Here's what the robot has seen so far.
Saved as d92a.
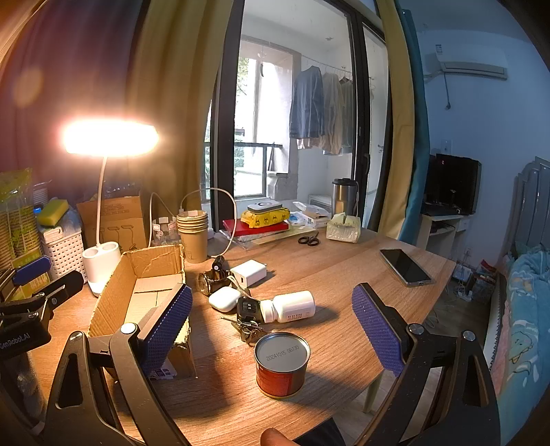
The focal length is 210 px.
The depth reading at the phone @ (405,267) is 410 mm.
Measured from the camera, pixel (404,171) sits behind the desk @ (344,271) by 540 mm.
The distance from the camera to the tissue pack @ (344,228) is 580 mm.
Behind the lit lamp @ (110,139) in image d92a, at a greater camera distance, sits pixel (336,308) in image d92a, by 97 mm.
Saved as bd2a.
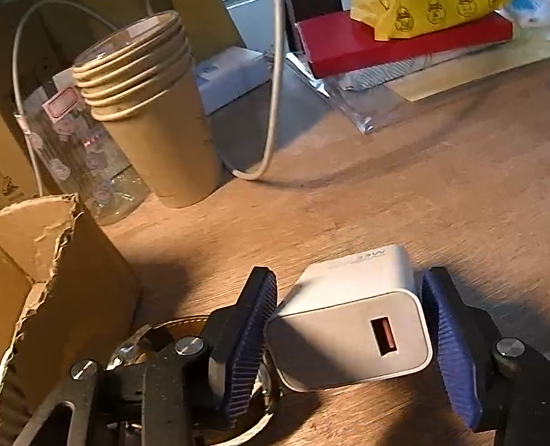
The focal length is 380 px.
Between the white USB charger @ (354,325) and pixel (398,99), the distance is 202 mm.
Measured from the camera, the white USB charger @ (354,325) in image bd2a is 98 mm away.
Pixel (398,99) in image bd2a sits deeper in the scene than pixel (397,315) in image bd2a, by 154 mm.
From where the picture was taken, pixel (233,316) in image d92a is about 309 mm away.
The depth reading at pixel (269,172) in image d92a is 2488 mm.
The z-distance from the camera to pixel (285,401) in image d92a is 169 mm.
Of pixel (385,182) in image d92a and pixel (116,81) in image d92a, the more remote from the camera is pixel (385,182) in image d92a.
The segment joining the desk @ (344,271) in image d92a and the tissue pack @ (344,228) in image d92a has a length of 175 mm.
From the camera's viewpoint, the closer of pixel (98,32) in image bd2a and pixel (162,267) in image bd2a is pixel (162,267) in image bd2a.
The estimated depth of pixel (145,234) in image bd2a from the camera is 241 mm.
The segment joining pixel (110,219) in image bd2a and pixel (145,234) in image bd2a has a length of 40 mm.
